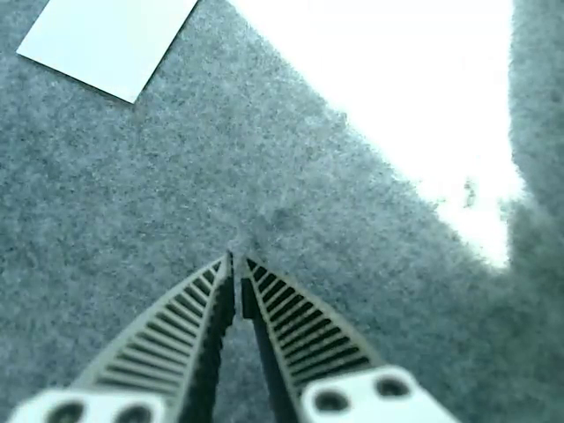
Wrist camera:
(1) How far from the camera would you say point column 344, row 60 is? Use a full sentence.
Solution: The camera's distance to point column 344, row 60 comes out to 0.160m.
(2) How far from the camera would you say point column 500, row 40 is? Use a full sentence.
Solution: The camera's distance to point column 500, row 40 comes out to 0.152m.
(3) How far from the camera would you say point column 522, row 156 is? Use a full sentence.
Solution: The camera's distance to point column 522, row 156 comes out to 0.145m.
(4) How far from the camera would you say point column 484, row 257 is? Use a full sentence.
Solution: The camera's distance to point column 484, row 257 comes out to 0.139m.
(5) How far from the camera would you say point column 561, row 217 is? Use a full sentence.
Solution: The camera's distance to point column 561, row 217 comes out to 0.141m.
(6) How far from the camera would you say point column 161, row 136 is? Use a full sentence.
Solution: The camera's distance to point column 161, row 136 comes out to 0.160m.
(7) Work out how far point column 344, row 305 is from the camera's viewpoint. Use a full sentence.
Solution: The camera's distance to point column 344, row 305 comes out to 0.137m.
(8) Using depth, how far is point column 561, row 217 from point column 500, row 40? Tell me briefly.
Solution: Straight-line distance, point column 561, row 217 to point column 500, row 40: 0.069m.
